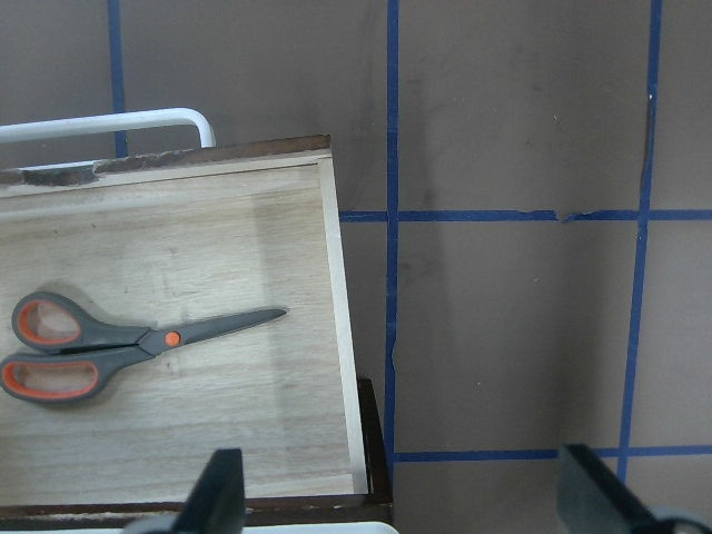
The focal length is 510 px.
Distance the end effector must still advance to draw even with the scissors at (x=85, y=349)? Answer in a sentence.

The along-axis distance from the fingertips to the scissors at (x=85, y=349) works out to 20.1 cm.

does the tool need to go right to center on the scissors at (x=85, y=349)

no

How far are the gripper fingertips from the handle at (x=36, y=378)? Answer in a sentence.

The handle at (x=36, y=378) is located 31.8 cm from the end effector's fingertips.

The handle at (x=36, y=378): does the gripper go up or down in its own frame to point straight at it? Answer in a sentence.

For pointing at the handle at (x=36, y=378), the required vertical shift in the gripper's frame is down.

